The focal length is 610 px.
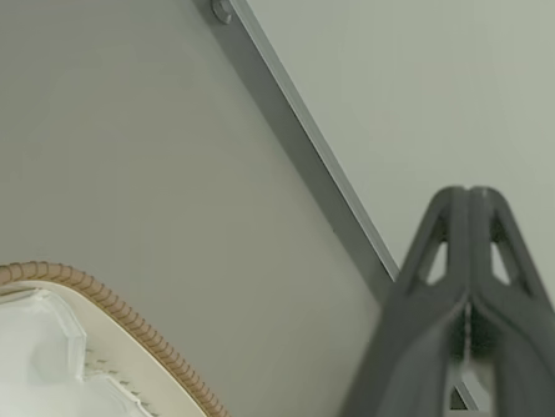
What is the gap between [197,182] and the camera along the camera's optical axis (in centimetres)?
80.8

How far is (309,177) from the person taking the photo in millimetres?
983

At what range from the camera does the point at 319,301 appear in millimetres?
945

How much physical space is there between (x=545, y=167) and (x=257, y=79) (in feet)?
1.411

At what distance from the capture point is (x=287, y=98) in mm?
878

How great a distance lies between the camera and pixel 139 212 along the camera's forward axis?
731mm

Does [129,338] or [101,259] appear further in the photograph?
[101,259]

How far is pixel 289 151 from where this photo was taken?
0.966 meters

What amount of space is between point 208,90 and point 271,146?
0.416 feet

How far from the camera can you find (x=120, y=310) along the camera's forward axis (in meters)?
0.485

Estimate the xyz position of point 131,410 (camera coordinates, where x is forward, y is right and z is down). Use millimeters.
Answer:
(549, -116, 167)

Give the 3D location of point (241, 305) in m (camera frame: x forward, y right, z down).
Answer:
(0.819, -0.042, 0.124)

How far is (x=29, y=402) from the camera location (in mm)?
517

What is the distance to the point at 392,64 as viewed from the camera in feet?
2.554

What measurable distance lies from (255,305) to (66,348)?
0.357m

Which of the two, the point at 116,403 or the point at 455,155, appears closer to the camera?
the point at 116,403

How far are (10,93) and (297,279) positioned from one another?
17.06 inches

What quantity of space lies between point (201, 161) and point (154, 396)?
35.4 centimetres

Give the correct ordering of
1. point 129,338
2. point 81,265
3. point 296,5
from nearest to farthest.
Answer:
point 129,338 → point 81,265 → point 296,5

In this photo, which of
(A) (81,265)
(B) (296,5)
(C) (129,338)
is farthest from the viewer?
(B) (296,5)

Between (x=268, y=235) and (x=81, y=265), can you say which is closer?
(x=81, y=265)

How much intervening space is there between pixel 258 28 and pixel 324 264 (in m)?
0.367

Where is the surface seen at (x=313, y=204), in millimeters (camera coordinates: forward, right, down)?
(990, 60, -7)
